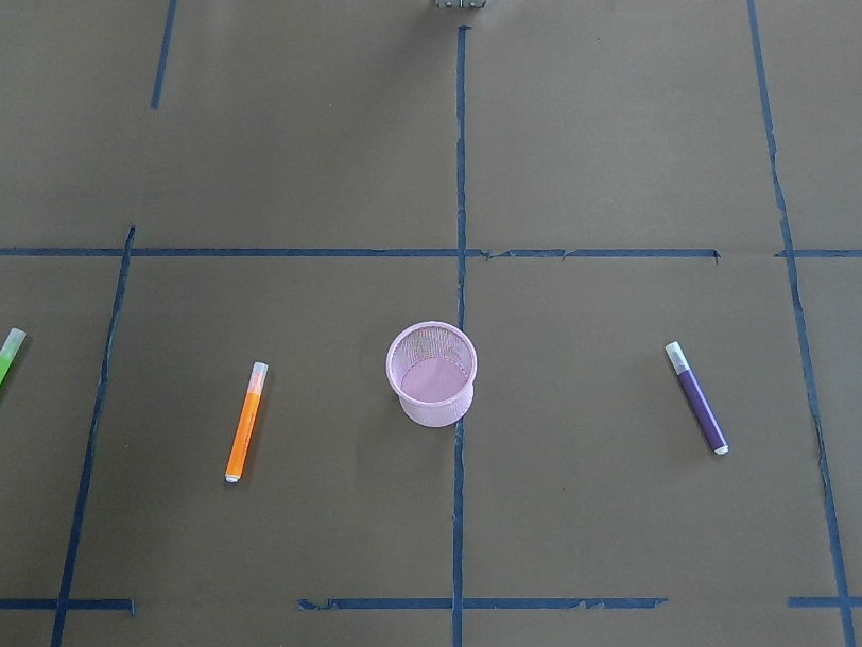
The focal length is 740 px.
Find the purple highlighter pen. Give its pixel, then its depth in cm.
(695, 397), 82.7 cm
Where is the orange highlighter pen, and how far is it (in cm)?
(241, 442), 80.4 cm
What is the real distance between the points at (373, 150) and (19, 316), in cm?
46.0
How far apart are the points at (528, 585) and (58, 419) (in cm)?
54.5
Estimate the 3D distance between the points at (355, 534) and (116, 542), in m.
0.248
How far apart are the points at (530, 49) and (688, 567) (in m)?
0.692
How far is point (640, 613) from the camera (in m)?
0.758
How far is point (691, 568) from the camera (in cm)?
77.1
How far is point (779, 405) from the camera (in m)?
0.832
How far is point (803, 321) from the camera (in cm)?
86.8
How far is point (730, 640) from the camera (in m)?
0.746
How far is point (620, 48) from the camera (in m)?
1.016
